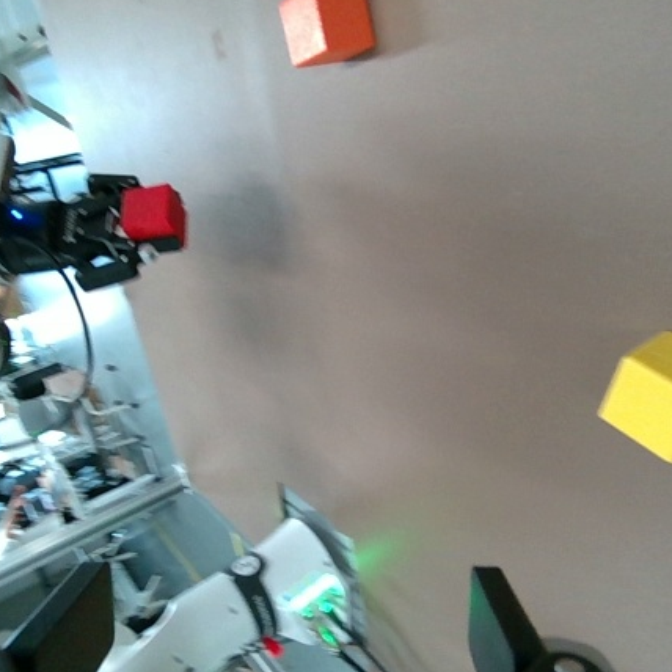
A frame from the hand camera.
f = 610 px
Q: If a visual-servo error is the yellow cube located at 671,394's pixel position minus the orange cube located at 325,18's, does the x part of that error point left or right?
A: right
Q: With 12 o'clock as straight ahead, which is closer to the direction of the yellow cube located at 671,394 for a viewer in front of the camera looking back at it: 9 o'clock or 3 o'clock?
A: 9 o'clock
